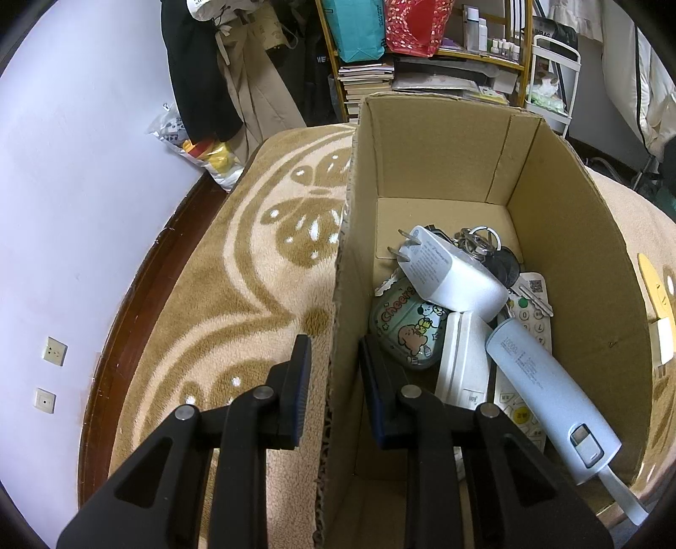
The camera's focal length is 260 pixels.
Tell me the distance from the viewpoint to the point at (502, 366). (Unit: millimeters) About 118 millimeters.
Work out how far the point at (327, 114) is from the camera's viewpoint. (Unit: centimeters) About 87.5 centimeters.
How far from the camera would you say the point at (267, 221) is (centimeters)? About 27.8 centimeters.
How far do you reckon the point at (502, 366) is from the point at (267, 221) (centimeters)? About 25.8 centimeters.
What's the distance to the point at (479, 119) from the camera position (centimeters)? About 14.1 centimeters.
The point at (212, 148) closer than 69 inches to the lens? Yes.
